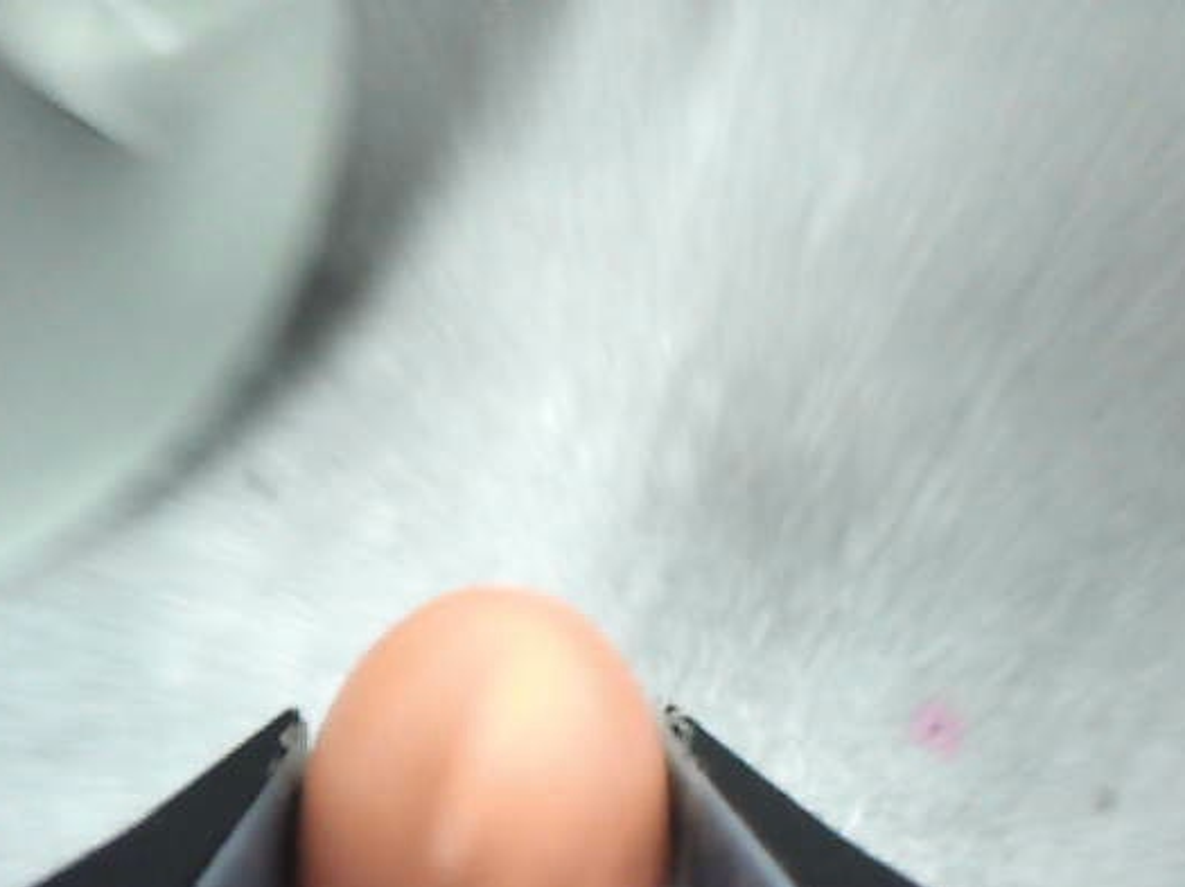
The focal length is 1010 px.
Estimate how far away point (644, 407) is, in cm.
22.5
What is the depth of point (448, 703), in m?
0.104
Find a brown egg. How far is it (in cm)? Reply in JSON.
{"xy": [484, 795], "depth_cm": 9.7}
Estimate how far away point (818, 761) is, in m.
0.219
